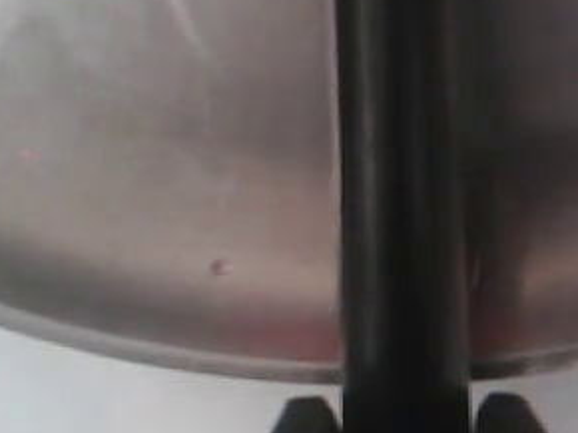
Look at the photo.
The distance between the lens and the surface at (188,198) is 0.139 metres.
The surface at (48,214) sits 0.143 metres from the camera.
Between the surface at (188,198) and the surface at (527,190), the distance is 0.047 metres.
Depth-wise, the surface at (24,314) exceeds the surface at (559,70) by 0.024 metres.
The depth of the surface at (527,190) is 0.126 metres.
Behind the surface at (453,330), at a greater camera distance, sits the surface at (333,294), by 0.026 metres.
